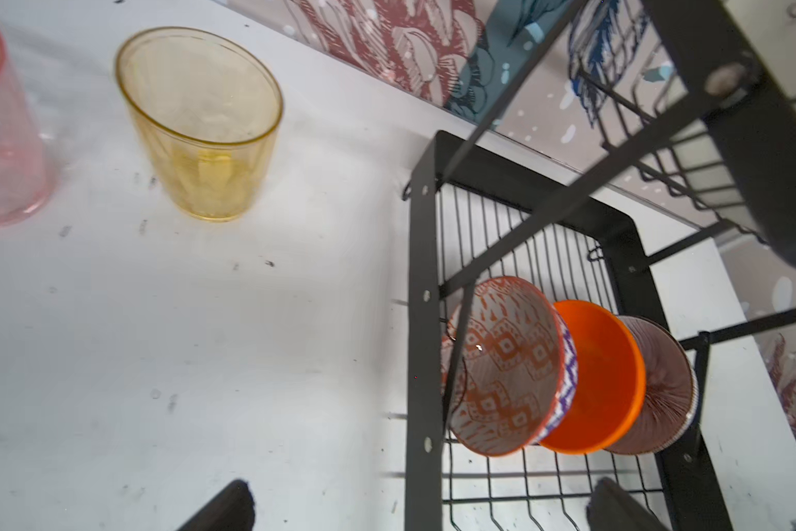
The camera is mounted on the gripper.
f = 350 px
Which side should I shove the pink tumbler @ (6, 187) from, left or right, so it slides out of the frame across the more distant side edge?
Left.
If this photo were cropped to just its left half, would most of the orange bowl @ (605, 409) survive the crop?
No.
